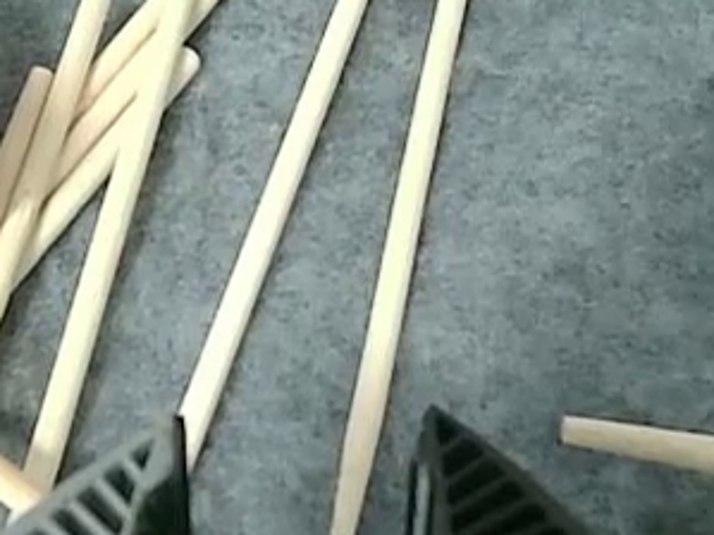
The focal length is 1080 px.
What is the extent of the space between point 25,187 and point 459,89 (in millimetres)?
83

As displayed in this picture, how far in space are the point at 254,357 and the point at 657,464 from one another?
0.227 feet

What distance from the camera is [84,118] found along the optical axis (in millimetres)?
204

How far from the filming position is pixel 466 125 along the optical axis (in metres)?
0.204

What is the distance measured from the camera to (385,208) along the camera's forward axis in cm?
19.8

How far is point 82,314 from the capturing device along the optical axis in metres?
0.188

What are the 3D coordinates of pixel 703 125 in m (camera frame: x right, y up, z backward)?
(0.062, 0.025, -0.200)

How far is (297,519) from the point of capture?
0.175 m

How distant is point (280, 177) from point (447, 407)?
2.06 inches

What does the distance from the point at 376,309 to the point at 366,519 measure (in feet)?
0.118

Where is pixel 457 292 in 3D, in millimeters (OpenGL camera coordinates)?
(18, -4, -190)

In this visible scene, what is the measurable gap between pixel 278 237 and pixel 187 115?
3.3 cm

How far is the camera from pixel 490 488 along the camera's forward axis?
10.9 cm

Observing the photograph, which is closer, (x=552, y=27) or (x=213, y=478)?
(x=213, y=478)

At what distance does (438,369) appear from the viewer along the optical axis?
184 mm

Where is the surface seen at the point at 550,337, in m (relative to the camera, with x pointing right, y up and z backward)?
(0.033, -0.012, -0.185)

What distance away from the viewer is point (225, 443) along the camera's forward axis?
0.182 meters

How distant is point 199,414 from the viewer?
0.181 m

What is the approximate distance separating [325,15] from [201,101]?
0.030m
